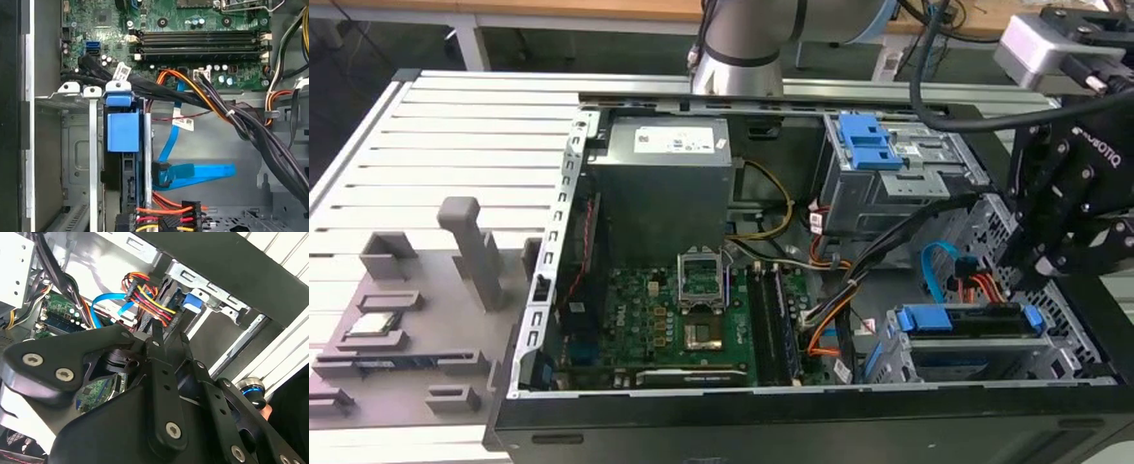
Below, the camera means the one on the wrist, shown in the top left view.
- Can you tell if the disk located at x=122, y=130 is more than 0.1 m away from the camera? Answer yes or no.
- yes
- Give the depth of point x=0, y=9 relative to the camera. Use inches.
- 6.8 in
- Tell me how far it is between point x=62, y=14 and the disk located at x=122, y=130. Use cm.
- 20.9 cm
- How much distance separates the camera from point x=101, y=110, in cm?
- 20.0 cm
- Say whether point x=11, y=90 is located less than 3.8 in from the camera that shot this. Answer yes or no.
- no
